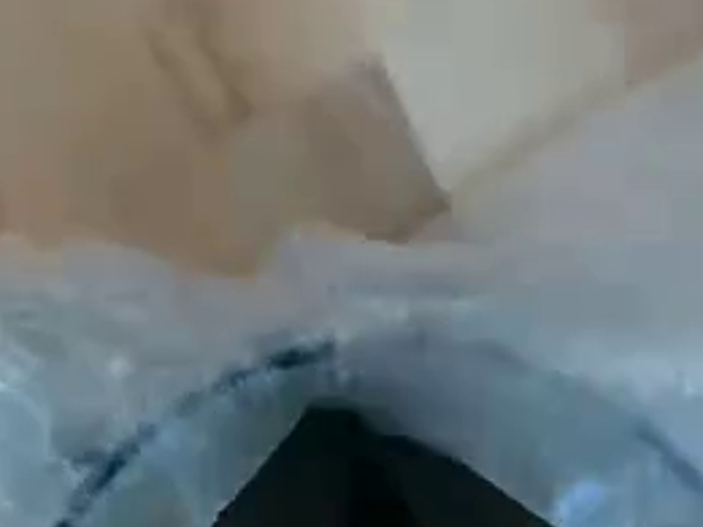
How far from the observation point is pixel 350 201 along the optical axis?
186mm

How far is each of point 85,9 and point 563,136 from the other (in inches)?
4.01

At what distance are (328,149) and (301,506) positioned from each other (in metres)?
0.119

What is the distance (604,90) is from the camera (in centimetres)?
18.6

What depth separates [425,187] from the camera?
18.7 cm

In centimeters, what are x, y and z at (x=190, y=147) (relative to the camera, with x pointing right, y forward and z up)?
(-3.4, 18.3, 2.4)

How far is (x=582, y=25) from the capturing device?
184 mm

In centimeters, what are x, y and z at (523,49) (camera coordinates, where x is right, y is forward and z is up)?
(3.4, 18.4, 4.3)

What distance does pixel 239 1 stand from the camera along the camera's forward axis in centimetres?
17.9

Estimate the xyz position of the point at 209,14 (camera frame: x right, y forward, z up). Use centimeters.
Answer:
(-2.9, 17.9, 5.1)

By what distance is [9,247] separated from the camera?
18.1cm

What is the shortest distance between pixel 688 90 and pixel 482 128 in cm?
4.3

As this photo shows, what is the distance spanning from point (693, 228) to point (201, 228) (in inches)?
4.03

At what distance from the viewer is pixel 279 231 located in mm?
186

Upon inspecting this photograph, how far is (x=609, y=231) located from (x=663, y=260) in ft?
0.041

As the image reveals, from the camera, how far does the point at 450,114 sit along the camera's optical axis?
18.5 centimetres

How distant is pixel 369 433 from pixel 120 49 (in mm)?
117

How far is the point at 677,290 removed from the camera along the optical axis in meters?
0.185
